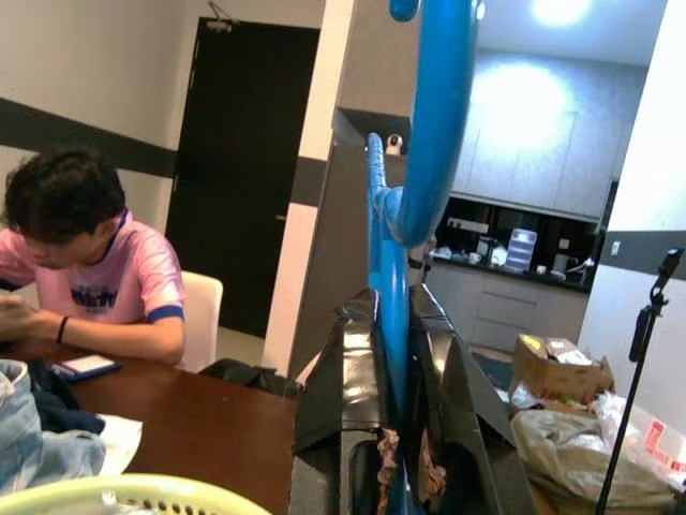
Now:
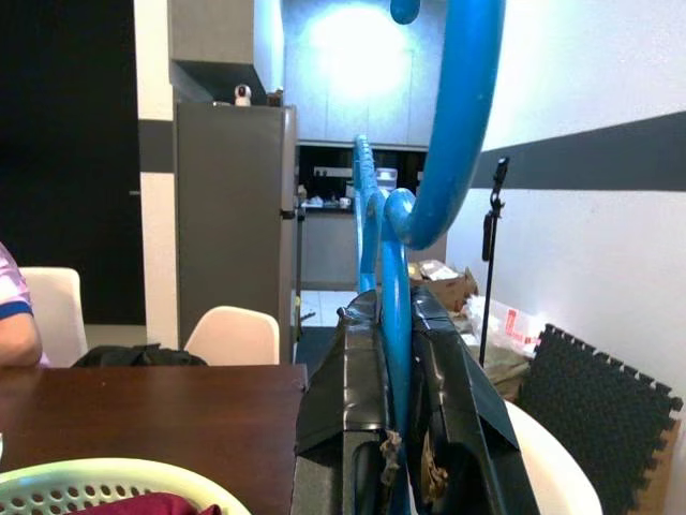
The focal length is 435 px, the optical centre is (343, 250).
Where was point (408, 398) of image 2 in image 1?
on the gripper
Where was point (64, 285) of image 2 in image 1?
[210, 294]
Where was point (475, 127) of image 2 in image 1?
on the gripper
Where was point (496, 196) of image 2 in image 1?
[659, 291]
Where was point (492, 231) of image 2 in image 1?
[647, 329]
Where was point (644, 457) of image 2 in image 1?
out of view
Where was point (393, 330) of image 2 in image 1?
on the gripper
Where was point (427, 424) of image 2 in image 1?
on the gripper
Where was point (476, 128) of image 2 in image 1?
on the gripper
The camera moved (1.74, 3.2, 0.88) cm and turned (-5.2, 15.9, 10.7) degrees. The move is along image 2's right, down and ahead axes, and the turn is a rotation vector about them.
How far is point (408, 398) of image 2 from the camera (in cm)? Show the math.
In image 1: it moves with the camera, so can't triangulate
Depth by eye ≈ 7.8 cm
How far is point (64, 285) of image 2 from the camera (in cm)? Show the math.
In image 1: (210, 294)
Lens distortion: small
Corrected for the turn = (210, 294) rotated by (5.2, -15.9, -10.7) degrees = (73, 297)
Parallax in y = 297 - 285 = 12 px
Pixels from centre = 297 - 250 = 47 px
Depth = (focal length * move down - pixels from centre * move ahead) / parallax = (435 * 3.2 - 47 * 0.88) / 12 = (1392 - 41.36) / 12 = 1350.64 / 12 = 112.6 cm
